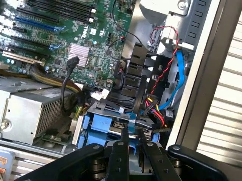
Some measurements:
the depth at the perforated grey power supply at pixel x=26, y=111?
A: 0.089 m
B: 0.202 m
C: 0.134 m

B

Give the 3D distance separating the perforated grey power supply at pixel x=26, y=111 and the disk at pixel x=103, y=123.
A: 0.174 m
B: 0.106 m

B

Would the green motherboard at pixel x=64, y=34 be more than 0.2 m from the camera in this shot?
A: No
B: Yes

B

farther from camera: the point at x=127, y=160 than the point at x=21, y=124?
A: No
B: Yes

A

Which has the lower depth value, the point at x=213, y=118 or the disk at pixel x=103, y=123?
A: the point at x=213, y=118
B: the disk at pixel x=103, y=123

B

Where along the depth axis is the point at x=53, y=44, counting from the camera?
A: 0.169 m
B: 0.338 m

B

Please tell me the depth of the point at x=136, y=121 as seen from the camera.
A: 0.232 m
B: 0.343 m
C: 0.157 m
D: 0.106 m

A

